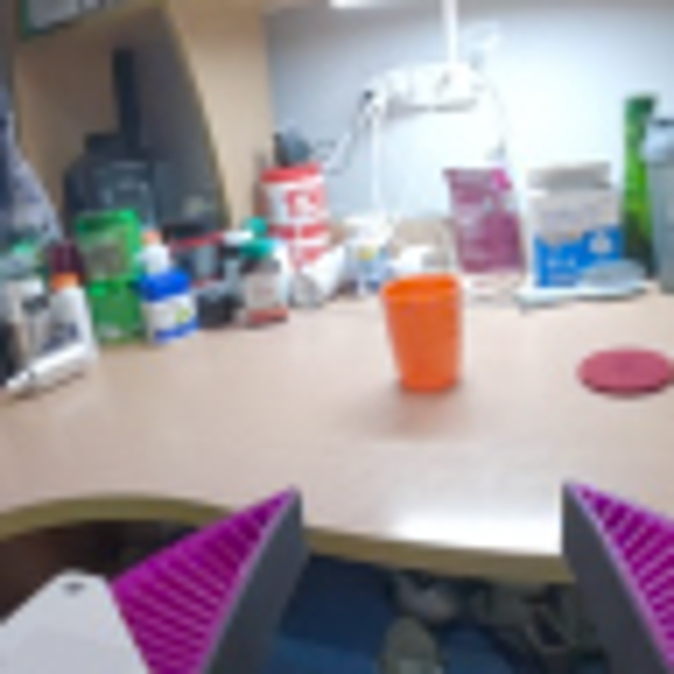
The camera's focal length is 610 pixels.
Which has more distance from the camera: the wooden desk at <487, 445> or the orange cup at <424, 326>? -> the orange cup
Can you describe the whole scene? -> A light wood desk has an orange cup near its middle and a flat, round reddish object to the right. Assorted bottles, tubs and packages line the back and left side, in front of a pale wall with a white power strip and cables. Two dark gripper fingers with purple ridged inner surfaces reach in from the bottom of the view.
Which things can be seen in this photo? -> There is a desk, a cup, a round reddish disc, various bottles and containers, a pink packet, white cables and two gripper fingers.
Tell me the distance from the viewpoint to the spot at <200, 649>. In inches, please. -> ~3.7 in
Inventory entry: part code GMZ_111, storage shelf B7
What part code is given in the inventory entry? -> The part code is GMZ_111.
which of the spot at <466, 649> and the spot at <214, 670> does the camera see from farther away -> the spot at <466, 649>
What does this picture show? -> A gripper with purple ridged fingers faces a cluttered light wood desk with an orange cup standing on it.
